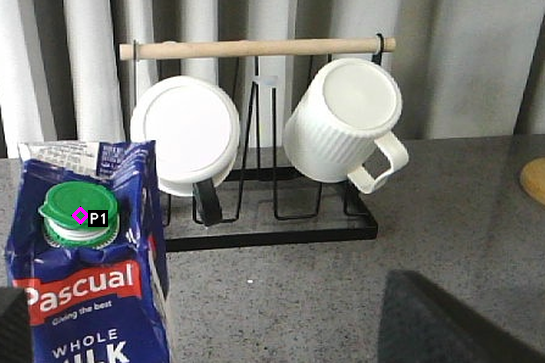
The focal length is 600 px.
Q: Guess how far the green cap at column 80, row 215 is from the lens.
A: 0.25 metres
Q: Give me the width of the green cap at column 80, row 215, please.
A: 0.03 metres
